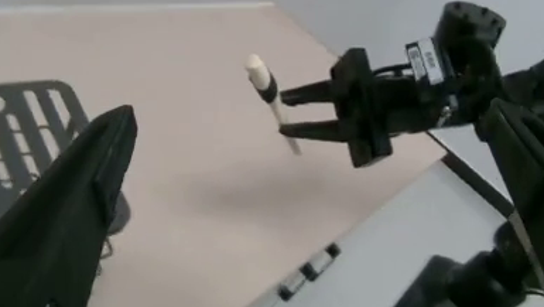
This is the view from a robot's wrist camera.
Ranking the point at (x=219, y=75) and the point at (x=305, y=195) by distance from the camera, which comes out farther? the point at (x=219, y=75)
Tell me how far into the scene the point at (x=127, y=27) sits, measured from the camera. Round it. 85 cm
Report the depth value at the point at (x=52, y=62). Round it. 69 cm
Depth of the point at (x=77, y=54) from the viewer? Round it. 73 cm
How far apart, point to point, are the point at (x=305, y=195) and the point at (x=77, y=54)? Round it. 42 cm
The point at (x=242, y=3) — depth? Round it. 115 cm
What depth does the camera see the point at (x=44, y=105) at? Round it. 32 cm
